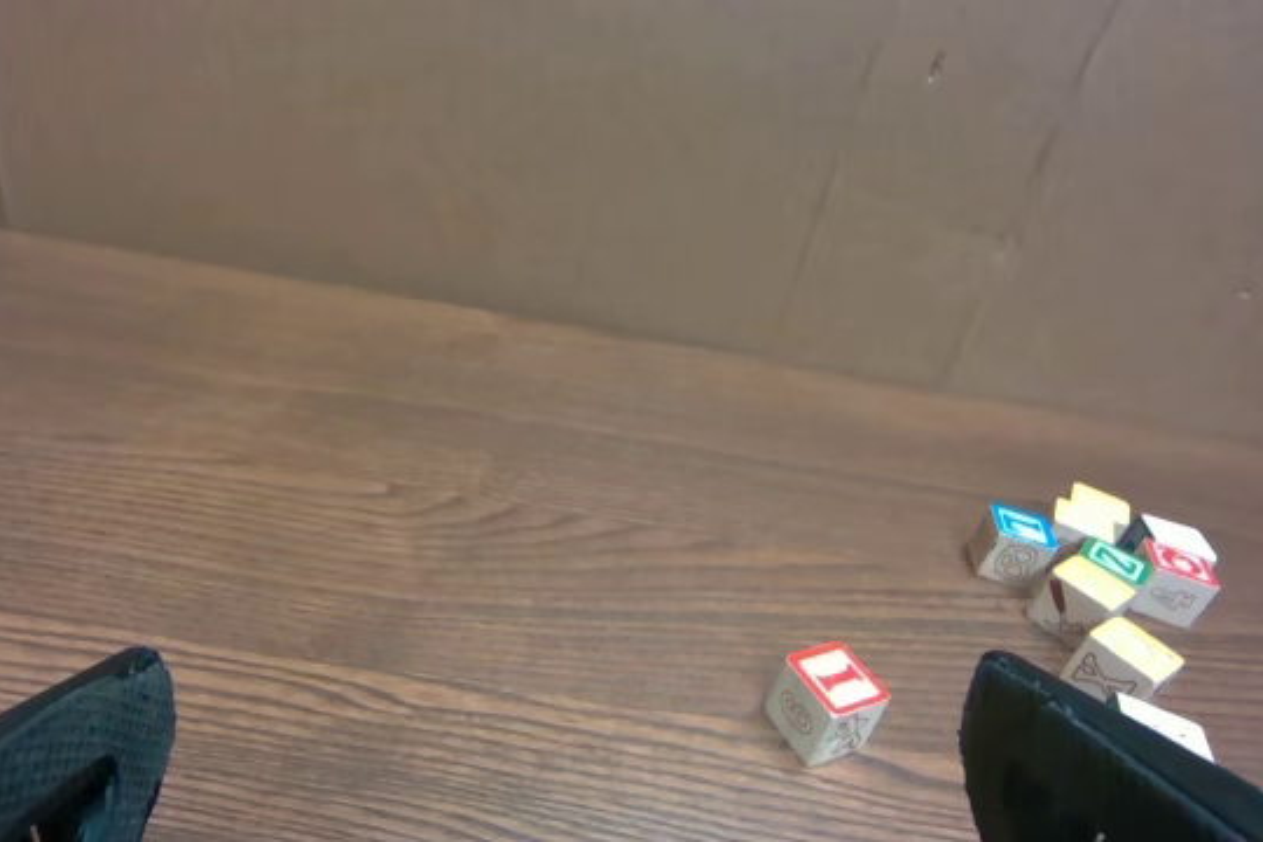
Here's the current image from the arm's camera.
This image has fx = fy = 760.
Input: in the image, relative to the yellow-faced cube seen at [1123, 663], is the pale cube seen at [826, 700] left or right?
(a) left (b) right
Output: a
Input: Is the width of the pale cube seen at [826, 700] shorter than 0.07 metres?
(a) Yes (b) No
Output: a
